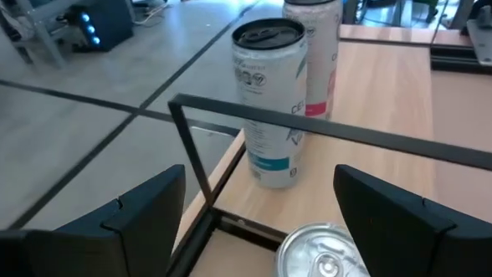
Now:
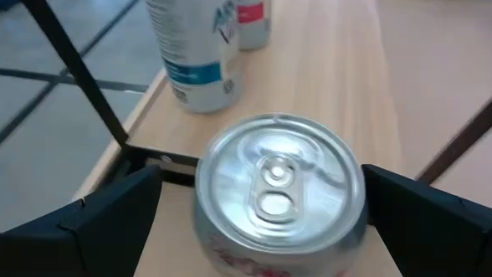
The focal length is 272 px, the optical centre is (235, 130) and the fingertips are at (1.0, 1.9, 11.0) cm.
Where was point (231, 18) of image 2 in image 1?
[300, 129]
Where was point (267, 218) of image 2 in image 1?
out of view
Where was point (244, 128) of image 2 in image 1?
[307, 229]
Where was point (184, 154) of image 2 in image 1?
[255, 221]
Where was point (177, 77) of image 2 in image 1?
[256, 162]
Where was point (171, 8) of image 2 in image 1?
[258, 123]
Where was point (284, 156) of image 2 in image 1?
[333, 256]
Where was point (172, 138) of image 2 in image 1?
[247, 205]
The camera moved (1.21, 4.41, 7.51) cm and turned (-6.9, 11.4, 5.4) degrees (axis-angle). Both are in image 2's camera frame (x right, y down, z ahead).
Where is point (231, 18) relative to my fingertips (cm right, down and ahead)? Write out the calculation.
Match in image 1: (300, 129)
Lens distortion: small
With the camera's turn undone = (300, 129) rotated by (6.9, -11.4, -5.4) degrees = (243, 93)
Parallax in y = 93 − 18 = 75 px
Pixels from centre = 93 − 130 = -37 px
Depth = (focal length × move down − pixels from centre × move ahead) ÷ parallax = (272 × 4.41 − (-37) × 7.51) ÷ 75 = (1199.52 − (-277.87)) ÷ 75 = 1477.39 ÷ 75 = 19.7 cm
Right of the camera = (x − centre x) × depth ÷ focal length = (231 − 235) × 19.7 ÷ 272 = -0.3 cm
Down from the camera = (y − centre y) × depth ÷ focal length = (18 − 130) × 19.7 ÷ 272 = -8.1 cm
From the fingertips = (right, down, depth) − fingertips = (-0.3, -8.1, 19.7) − (1.0, 1.9, 11.0) = (-1.3, -10.0, 8.7) cm
Between the fingers? no
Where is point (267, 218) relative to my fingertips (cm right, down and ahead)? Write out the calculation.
Match in image 1: out of view, so can't triangulate
Estimated depth ≈ 9.2 cm
Right of the camera = (x − centre x) × depth ÷ focal length = (267 − 235) × 9.2 ÷ 272 = 1.1 cm
Down from the camera = (y − centre y) × depth ÷ focal length = (218 − 130) × 9.2 ÷ 272 = 3.0 cm
From the fingertips = (right, down, depth) − fingertips = (1.1, 3.0, 9.2) − (1.0, 1.9, 11.0) = (0.1, 1.1, -1.8) cm
Between the fingers? yes
